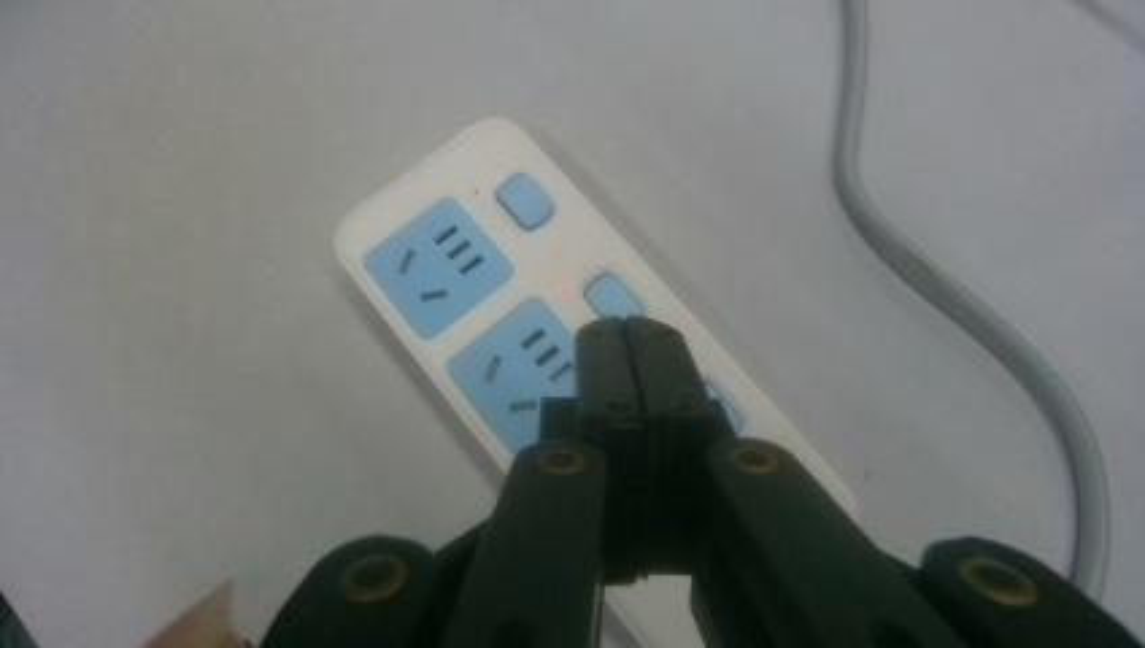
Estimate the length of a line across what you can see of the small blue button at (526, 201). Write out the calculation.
Real size ≈ 1.8 cm
Endpoints: (504, 180), (545, 220)
Size in pixels = √((545 - 504)² + (220 - 180)²) = 57 px
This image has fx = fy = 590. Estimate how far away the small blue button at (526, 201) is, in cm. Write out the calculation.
Depth = focal length · real size / size in pixels = 590 · 1.8 / 57 = 18.6 cm
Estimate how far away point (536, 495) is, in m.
0.067
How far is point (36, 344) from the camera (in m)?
0.196
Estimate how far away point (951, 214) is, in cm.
21.0
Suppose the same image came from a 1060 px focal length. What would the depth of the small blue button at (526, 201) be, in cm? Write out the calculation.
Depth = focal length · real size / size in pixels = 1060 · 1.8 / 57 = 33.5 cm
